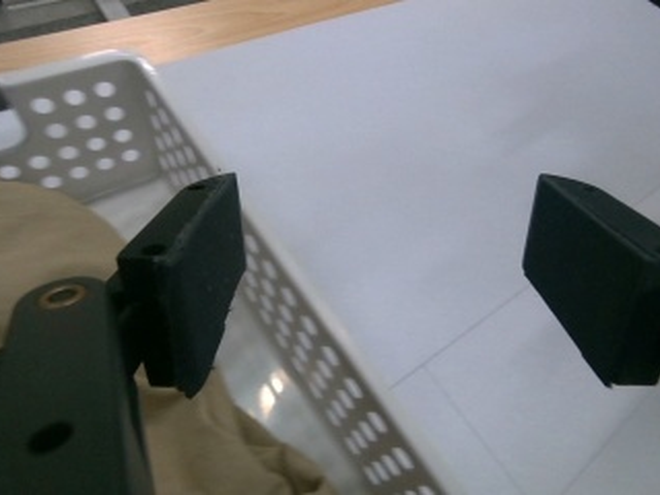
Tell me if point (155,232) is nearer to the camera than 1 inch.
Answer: no
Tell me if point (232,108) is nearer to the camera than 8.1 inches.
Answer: no
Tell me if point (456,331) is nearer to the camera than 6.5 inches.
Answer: no
